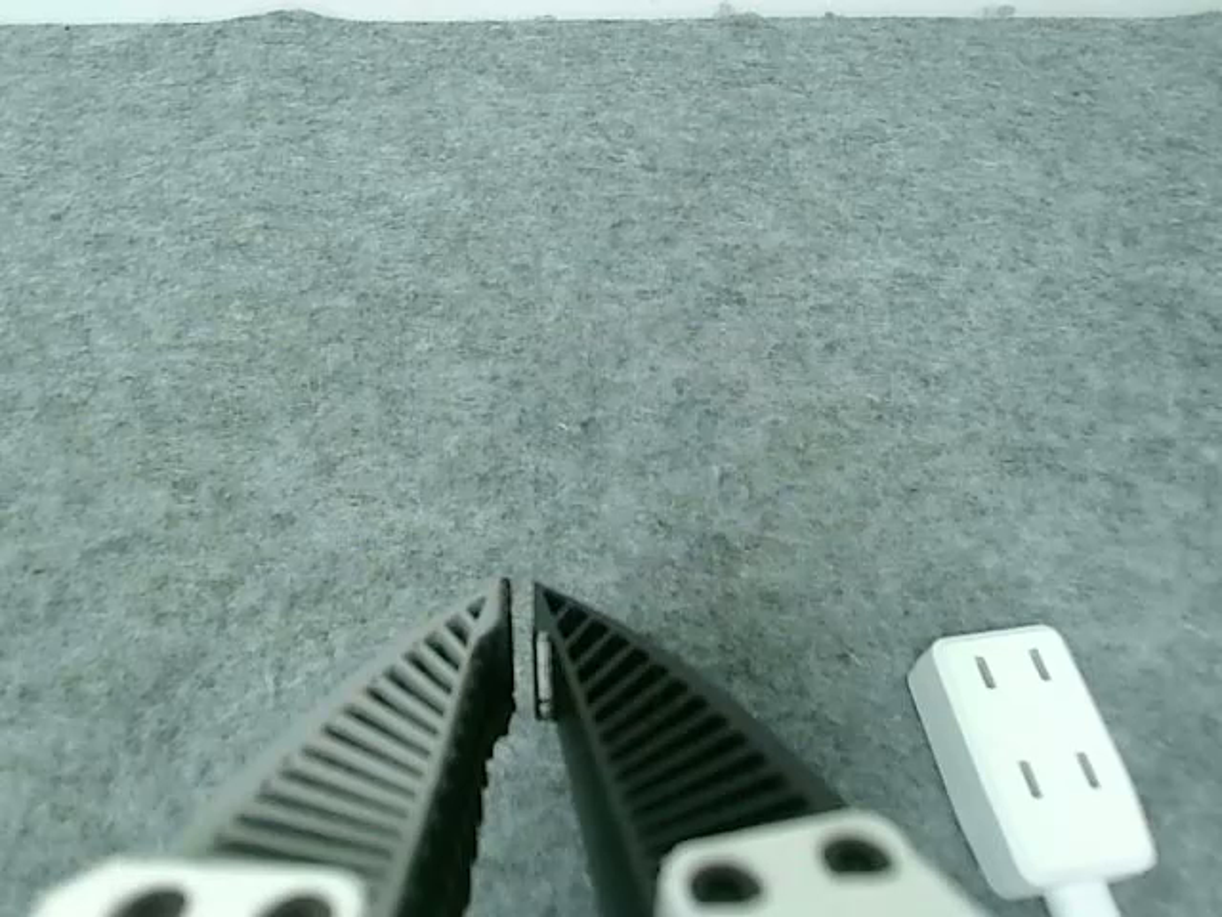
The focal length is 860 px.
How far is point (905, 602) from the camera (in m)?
0.204
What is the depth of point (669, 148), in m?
0.272
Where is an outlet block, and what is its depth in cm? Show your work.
Pixel: (1032, 751)
Endpoints: (955, 811), (1111, 739)
Size in pixels = √((1111 - 955)² + (811 - 739)²) = 172 px
True size ≈ 3.3 cm
Depth = focal length · true size / size in pixels = 860 · 3.3 / 172 = 16.5 cm
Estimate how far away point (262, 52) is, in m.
0.282
